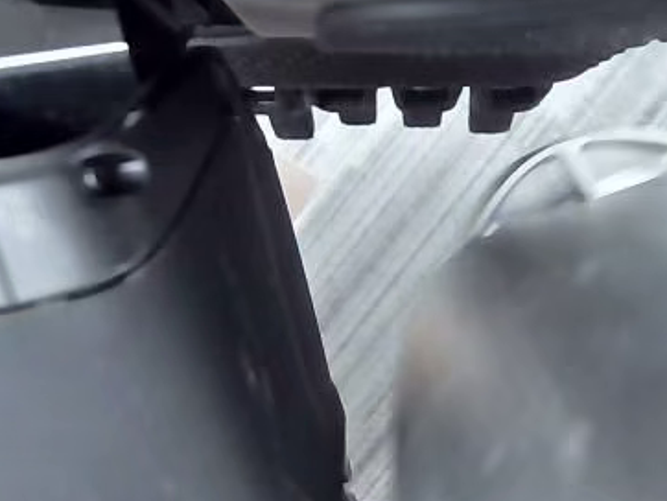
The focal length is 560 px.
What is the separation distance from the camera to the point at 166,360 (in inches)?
2.22

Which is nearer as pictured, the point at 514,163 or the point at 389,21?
the point at 389,21

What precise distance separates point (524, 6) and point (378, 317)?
56.3 centimetres

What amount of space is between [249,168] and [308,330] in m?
0.026

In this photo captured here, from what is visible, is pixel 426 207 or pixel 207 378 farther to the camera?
pixel 426 207

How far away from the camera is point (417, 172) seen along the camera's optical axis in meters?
0.597

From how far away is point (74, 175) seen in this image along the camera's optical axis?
1.97 inches

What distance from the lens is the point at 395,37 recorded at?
0.058 m

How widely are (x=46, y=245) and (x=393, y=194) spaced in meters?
0.564

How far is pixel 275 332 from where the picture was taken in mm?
69

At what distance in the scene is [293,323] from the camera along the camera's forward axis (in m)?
0.074

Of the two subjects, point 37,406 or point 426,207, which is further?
point 426,207

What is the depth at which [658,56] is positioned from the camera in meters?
0.531

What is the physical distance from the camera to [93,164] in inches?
2.00

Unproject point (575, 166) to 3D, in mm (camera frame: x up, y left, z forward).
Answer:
(83, -241, 551)

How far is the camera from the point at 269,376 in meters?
0.067

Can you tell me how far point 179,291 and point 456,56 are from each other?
47 mm

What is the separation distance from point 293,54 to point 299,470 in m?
0.054

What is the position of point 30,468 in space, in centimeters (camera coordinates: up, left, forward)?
(-2.2, 3.0, 5.7)

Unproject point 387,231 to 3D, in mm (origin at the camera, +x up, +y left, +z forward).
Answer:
(21, -59, 605)
